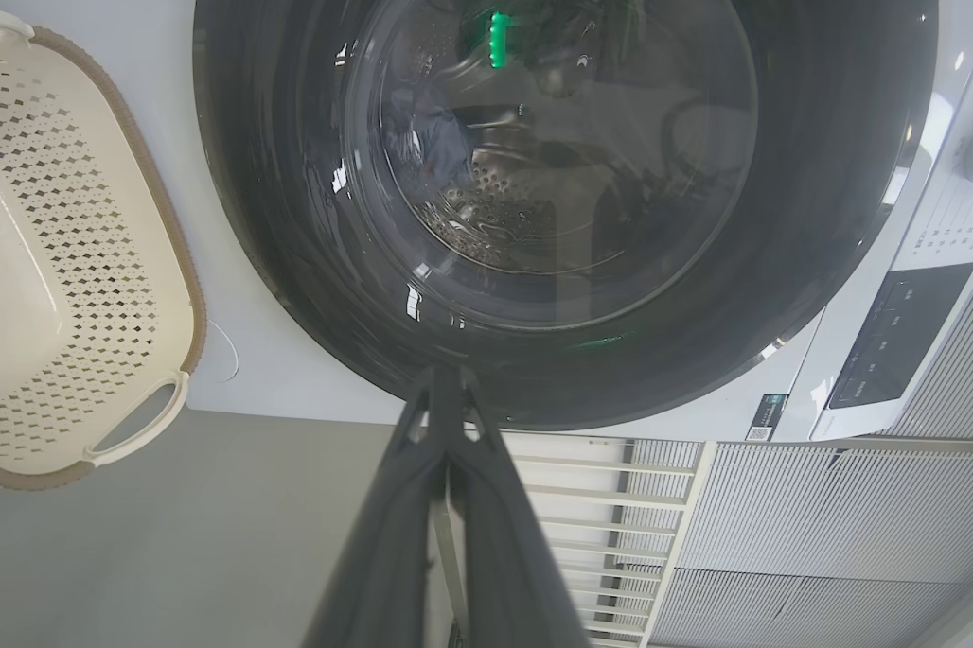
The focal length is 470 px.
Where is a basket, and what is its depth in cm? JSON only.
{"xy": [31, 318], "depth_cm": 42.1}
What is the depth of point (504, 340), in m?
0.40
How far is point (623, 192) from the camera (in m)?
0.36
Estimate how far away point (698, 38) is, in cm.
29.0
